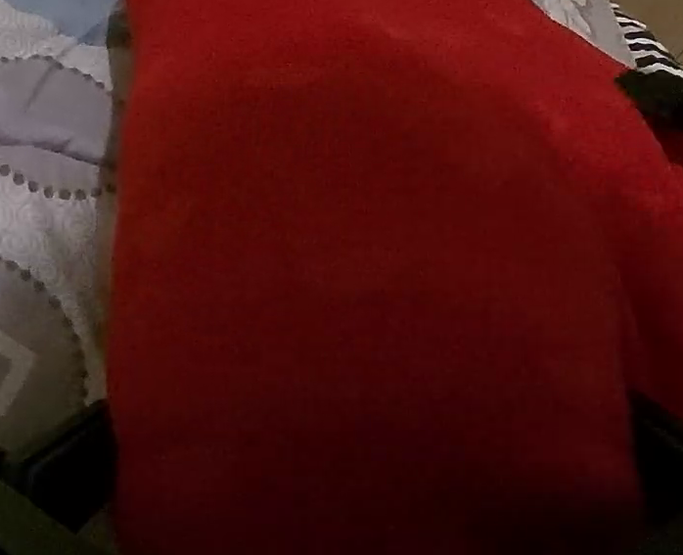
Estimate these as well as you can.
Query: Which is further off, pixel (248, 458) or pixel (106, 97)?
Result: Pixel (106, 97)
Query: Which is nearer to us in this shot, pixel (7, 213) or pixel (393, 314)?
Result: Pixel (393, 314)
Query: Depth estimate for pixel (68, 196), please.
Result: ~7.2 inches
